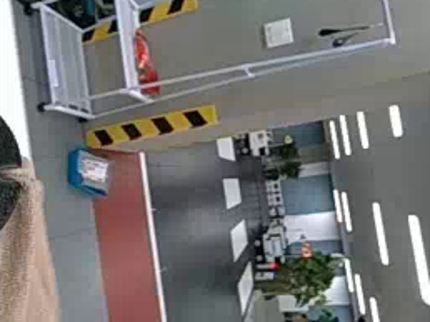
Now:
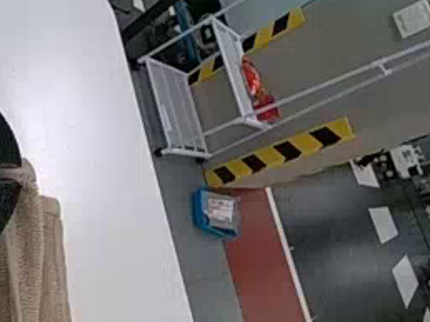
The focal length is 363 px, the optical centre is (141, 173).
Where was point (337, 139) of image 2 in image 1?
[204, 122]
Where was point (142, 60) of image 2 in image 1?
[36, 6]
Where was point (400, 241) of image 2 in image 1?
[241, 207]
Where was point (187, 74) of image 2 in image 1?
[82, 30]
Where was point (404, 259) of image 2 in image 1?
[241, 222]
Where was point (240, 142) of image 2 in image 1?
[123, 109]
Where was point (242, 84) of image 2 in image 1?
[132, 56]
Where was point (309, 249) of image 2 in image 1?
[169, 210]
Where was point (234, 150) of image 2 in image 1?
[116, 116]
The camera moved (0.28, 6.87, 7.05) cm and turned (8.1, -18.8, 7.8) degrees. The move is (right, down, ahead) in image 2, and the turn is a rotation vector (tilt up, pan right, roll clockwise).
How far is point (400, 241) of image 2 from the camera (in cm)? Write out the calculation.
Match in image 1: (241, 207)
Lens distortion: small
Corrected for the turn = (241, 207) rotated by (-8.1, 18.8, -7.8) degrees = (401, 245)
Disparity in y = 245 − 241 = 4 px, too small to triangulate
Estimated depth ≈ 662.9 cm
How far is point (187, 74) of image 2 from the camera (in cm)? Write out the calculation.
Match in image 1: (82, 30)
Lens distortion: small
Corrected for the turn = (82, 30) rotated by (-8.1, 18.8, -7.8) degrees = (187, 88)
Disparity in y = 88 − 74 = 14 px
Pixels from centre = 88 − 173 = -85 px
Depth = (focal length × move down − pixels from centre × move ahead) ÷ disparity = (363 × 6.87 − (-85) × 7.05) ÷ 14 = (2493.81 − (-599.25)) ÷ 14 = 3093.06 ÷ 14 = 220.9 cm
